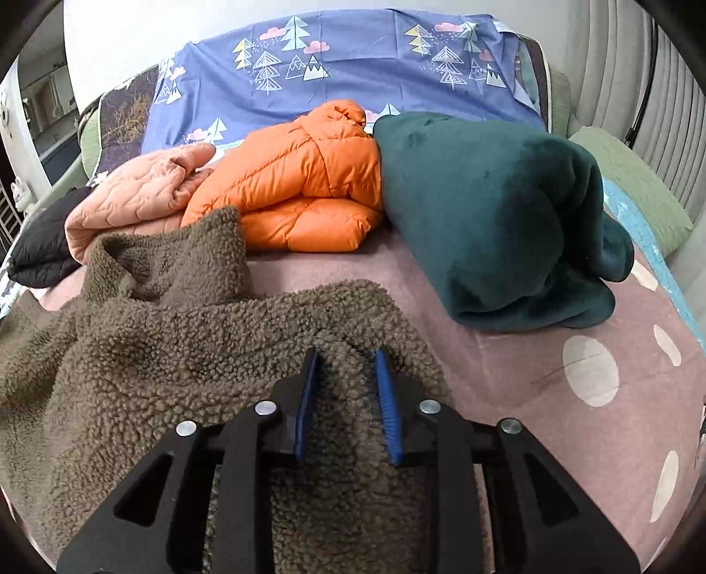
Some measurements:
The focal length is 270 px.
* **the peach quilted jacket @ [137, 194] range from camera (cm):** 25.7
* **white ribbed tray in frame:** no
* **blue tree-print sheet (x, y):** [353, 66]
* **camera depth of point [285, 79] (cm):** 68.2
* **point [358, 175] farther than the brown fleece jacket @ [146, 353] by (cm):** 11.0
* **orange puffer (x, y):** [300, 190]
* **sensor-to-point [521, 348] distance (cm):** 17.5
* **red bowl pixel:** not in view
